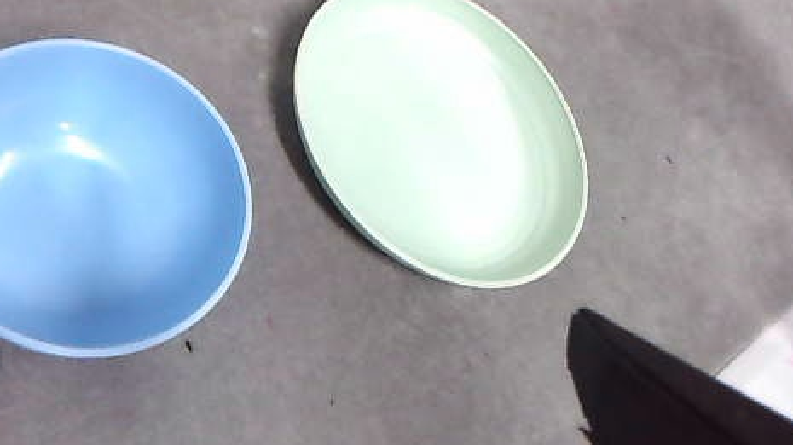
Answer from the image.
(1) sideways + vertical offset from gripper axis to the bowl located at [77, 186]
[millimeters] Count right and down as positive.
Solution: [-97, 69]
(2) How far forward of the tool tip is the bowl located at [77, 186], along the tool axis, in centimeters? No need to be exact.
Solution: 22
